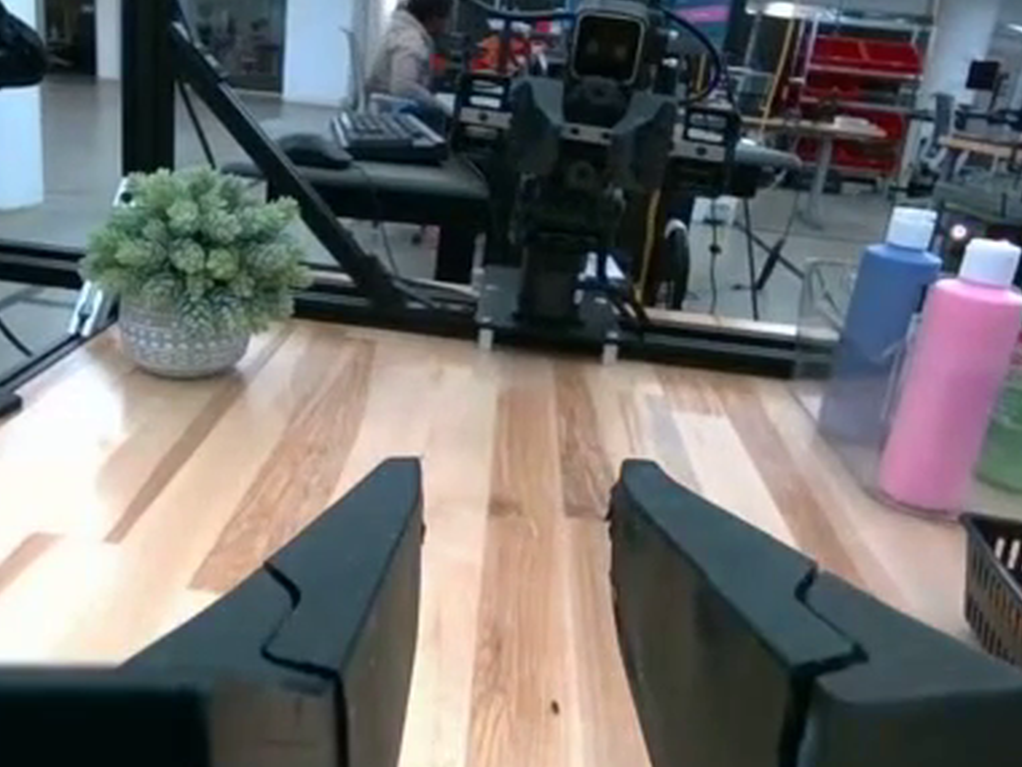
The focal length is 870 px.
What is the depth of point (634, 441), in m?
0.602
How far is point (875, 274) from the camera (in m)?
0.598
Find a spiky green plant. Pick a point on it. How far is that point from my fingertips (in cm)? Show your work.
Where the fingertips would meet: pixel (514, 495), depth ≈ 10.9 cm
Spiky green plant: pixel (194, 253), depth ≈ 56.3 cm
Forward = object depth - fingertip depth = 56.3 - 10.9 = 45.4 cm
Right of the fingertips ≈ -16.3 cm
Down from the fingertips ≈ -7.9 cm
Distance = √(forward² + right² + down²) = √(45.4² + (-16.3)² + (-7.9)²) = 48.9 cm
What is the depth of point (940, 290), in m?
0.512
